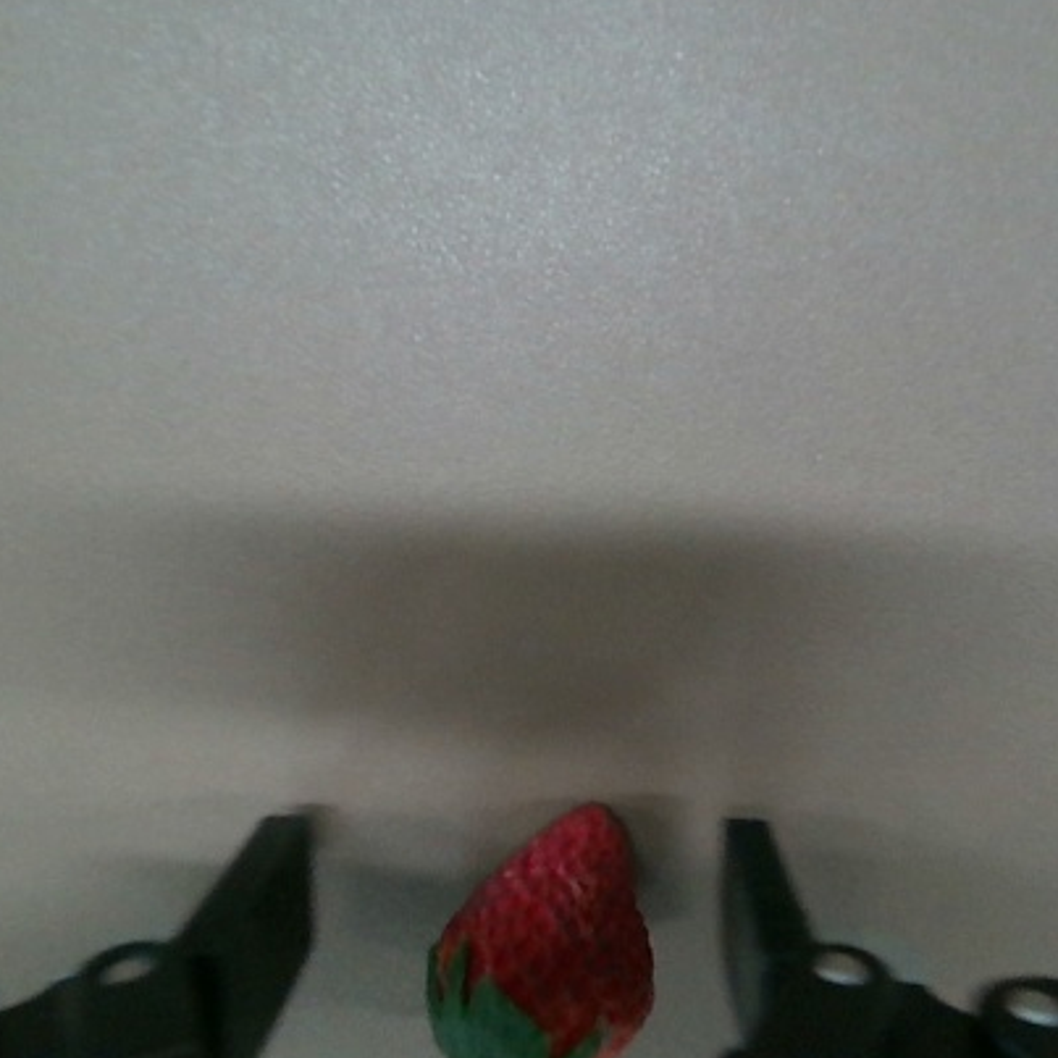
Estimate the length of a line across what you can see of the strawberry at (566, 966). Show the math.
Physical size ≈ 2.9 cm
Edge pixels: (476, 892), (640, 1028)
Size in pixels = √((640 − 476)² + (1028 − 892)²) = 213 px
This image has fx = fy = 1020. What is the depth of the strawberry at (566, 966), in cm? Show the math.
Distance = focal length × physical size ÷ size in pixels = 1020 × 2.9 ÷ 213 = 13.9 cm
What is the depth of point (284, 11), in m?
0.141
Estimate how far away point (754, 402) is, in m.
0.149
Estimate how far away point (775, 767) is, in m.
0.155
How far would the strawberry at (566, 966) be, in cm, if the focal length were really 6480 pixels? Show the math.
Distance = focal length × physical size ÷ size in pixels = 6480 × 2.9 ÷ 213 = 88.2 cm
